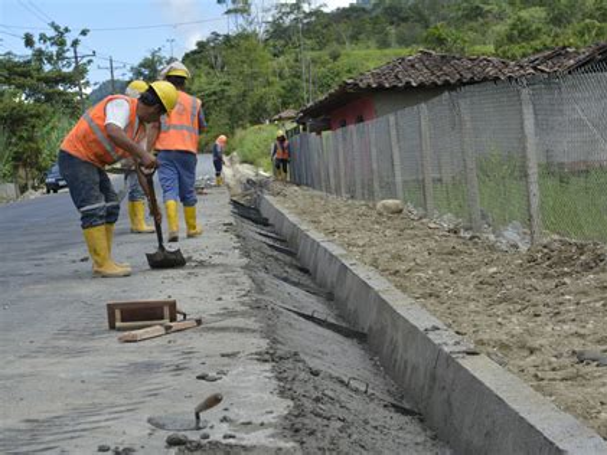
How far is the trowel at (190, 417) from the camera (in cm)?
420.3
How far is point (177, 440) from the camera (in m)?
3.92
